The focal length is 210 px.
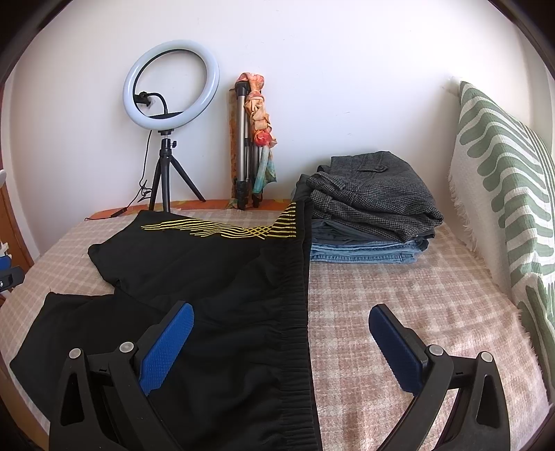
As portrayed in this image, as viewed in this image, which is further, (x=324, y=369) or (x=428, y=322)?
(x=428, y=322)

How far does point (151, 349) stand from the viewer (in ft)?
0.203

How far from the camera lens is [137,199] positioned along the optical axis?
581 mm

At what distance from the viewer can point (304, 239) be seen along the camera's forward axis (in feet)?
0.905

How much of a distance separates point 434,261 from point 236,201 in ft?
1.431

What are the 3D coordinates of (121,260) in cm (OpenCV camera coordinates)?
(-29.6, 3.6, 31.9)

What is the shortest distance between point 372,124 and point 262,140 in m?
0.277

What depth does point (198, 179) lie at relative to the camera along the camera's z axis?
540 millimetres

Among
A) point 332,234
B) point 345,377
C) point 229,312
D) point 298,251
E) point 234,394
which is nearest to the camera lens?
point 234,394

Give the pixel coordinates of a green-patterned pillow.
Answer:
(503,194)

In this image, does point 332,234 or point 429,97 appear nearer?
point 332,234

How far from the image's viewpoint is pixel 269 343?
0.631ft

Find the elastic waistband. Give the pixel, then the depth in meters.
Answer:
(298, 312), 0.216 meters

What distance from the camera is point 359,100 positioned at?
1.331 ft

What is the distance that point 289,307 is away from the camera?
0.224 meters

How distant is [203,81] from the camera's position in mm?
390

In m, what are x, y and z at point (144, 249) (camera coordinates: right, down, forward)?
(-0.255, 0.017, 0.345)

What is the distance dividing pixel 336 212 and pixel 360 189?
56 mm

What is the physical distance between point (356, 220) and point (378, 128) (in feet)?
1.039
